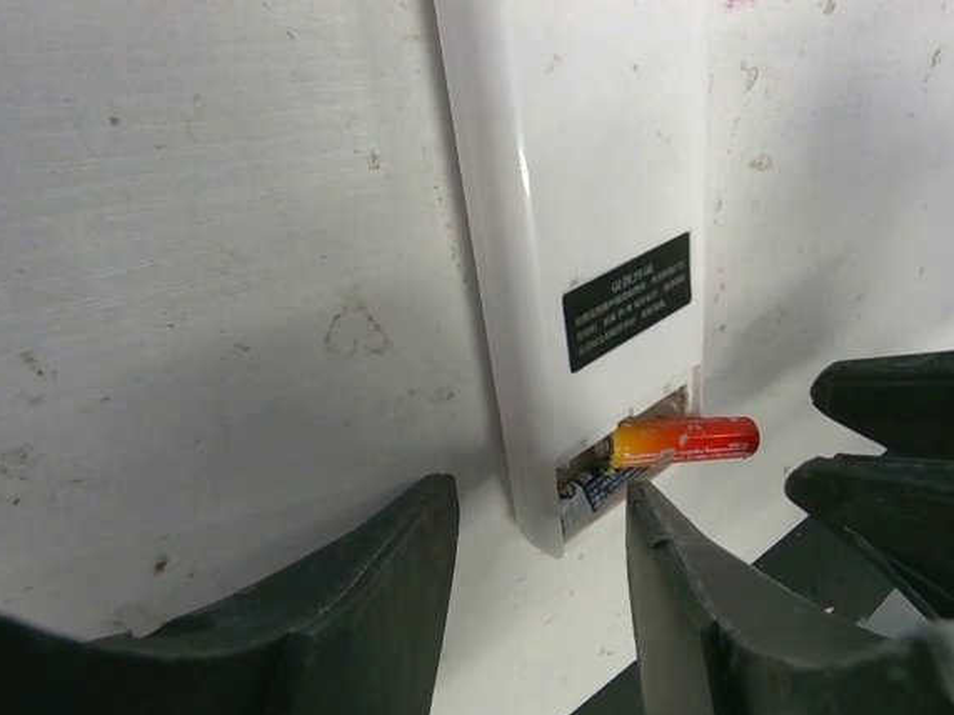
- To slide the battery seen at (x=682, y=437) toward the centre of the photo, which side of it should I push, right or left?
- Right.
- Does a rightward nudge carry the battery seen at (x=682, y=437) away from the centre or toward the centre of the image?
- Away from the centre.
